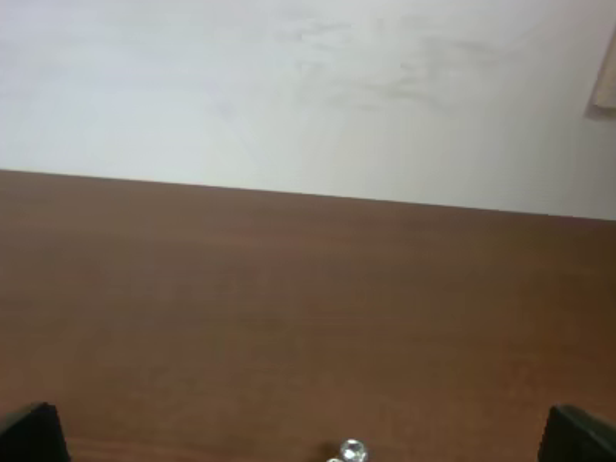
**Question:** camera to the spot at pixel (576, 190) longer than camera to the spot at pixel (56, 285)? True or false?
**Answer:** True

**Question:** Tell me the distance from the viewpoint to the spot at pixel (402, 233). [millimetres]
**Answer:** About 558 millimeters

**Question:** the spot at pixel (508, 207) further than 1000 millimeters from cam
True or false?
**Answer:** False

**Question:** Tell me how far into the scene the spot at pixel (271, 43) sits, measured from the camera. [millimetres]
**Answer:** About 551 millimeters

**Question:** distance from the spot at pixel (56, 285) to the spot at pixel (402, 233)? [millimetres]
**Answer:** About 351 millimeters

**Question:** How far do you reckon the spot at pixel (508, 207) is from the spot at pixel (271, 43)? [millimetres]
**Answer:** About 351 millimeters

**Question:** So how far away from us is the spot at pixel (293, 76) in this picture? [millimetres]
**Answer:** About 566 millimeters

